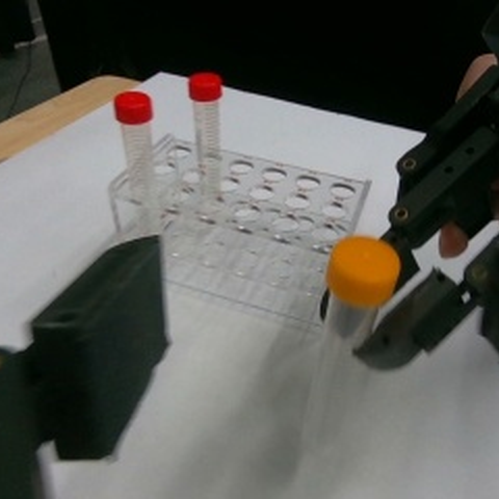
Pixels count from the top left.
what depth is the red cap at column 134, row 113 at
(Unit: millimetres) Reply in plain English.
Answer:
The estimated depth of the red cap at column 134, row 113 from the camera is 247 mm.
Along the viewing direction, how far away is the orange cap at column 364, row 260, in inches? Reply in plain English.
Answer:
Seen from the camera, the orange cap at column 364, row 260 lies at a depth of 5.2 in.
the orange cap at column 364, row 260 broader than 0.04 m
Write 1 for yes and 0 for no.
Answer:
0
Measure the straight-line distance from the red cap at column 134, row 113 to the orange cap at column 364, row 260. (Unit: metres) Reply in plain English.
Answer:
The vector from the red cap at column 134, row 113 to the orange cap at column 364, row 260 has a length of 0.175 m.
